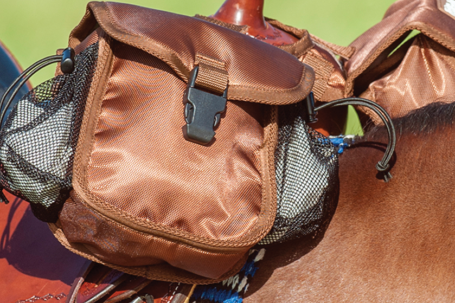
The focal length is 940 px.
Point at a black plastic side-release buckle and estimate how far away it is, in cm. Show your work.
Position in the image: (202, 111)
Opposite edges: (198, 65), (202, 143)
Apparent span = √((202 − 198)² + (143 − 65)²) = 78 px
Actual span ≈ 6.9 cm
Distance from the camera = focal length × actual span / apparent span = 940 × 6.9 / 78 = 83.2 cm
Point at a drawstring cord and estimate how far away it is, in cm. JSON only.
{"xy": [7, 102], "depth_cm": 95.7}
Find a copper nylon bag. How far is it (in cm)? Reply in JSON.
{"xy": [167, 145], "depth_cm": 83.3}
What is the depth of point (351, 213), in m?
0.93
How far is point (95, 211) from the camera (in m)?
0.83
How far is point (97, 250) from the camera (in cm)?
87.2
